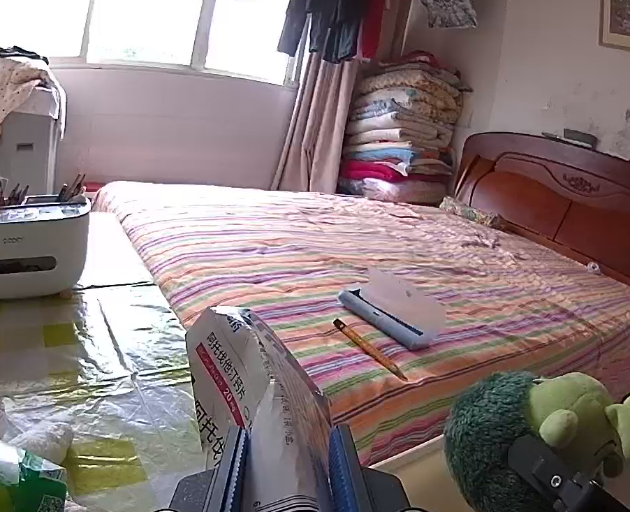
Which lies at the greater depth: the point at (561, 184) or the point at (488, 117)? the point at (488, 117)
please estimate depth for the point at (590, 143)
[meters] 2.00 m
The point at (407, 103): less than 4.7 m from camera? yes
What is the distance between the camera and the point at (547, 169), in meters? 2.20 m
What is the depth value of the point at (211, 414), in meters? 0.15 m
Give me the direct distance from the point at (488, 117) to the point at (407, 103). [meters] 0.55 m
